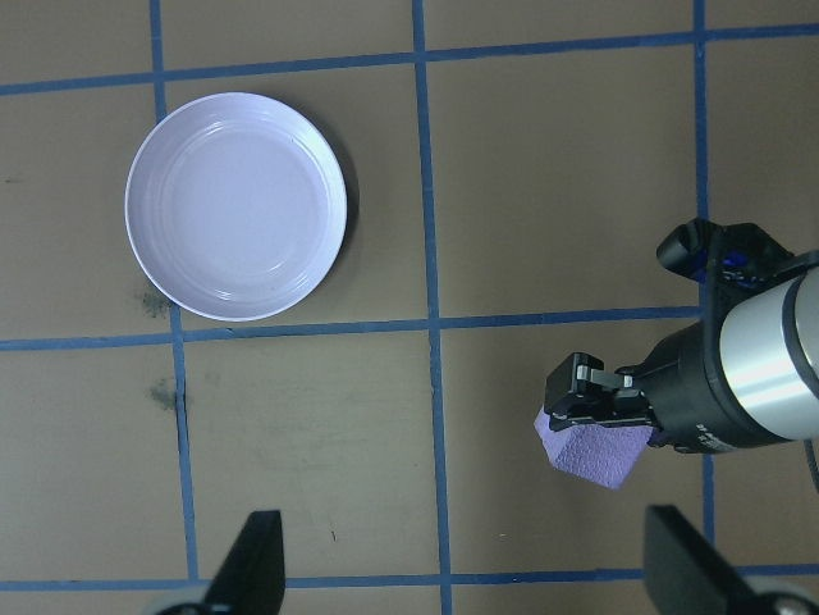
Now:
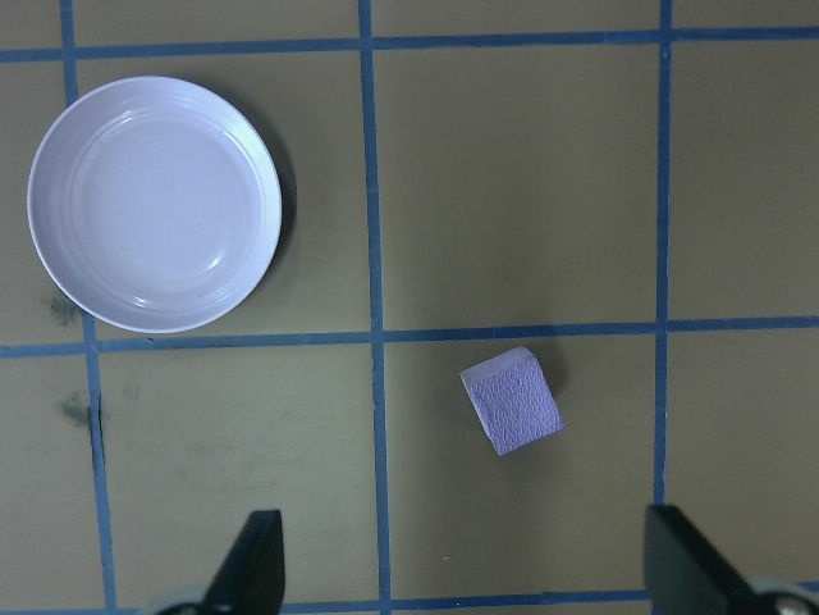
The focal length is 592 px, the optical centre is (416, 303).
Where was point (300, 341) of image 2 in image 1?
[363, 329]
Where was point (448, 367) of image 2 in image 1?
[501, 351]
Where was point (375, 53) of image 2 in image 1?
[428, 64]
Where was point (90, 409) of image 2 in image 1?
[176, 393]
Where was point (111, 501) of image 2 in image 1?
[194, 478]
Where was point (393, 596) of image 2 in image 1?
[453, 571]
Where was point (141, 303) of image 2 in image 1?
[222, 295]
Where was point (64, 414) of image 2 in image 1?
[153, 398]
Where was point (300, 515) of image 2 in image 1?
[364, 493]
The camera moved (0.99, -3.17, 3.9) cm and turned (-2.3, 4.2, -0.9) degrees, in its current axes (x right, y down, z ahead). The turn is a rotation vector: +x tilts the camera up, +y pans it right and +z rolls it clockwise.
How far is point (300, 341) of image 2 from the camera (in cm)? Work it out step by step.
Match in image 1: (363, 329)
Lens distortion: small
Corrected for the turn = (363, 329) rotated by (2.3, -4.2, 0.9) degrees = (319, 304)
Disparity in y = 304 - 341 = -37 px
Pixels from centre = 304 - 303 = 1 px
Depth = (focal length * move down - pixels from centre * move ahead) / disparity = (592 * (-3.17) - 1 * 3.9) / (-37) = (-1876.64 - 3.9) / (-37) = -1880.54 / (-37) = 50.8 cm
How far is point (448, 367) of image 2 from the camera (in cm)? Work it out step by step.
Match in image 1: (501, 351)
Lens distortion: small
Corrected for the turn = (501, 351) rotated by (2.3, -4.2, 0.9) degrees = (456, 328)
Disparity in y = 328 - 367 = -39 px
Pixels from centre = 328 - 303 = 25 px
Depth = (focal length * move down - pixels from centre * move ahead) / disparity = (592 * (-3.17) - 25 * 3.9) / (-39) = (-1876.64 - 97.5) / (-39) = -1974.14 / (-39) = 50.6 cm
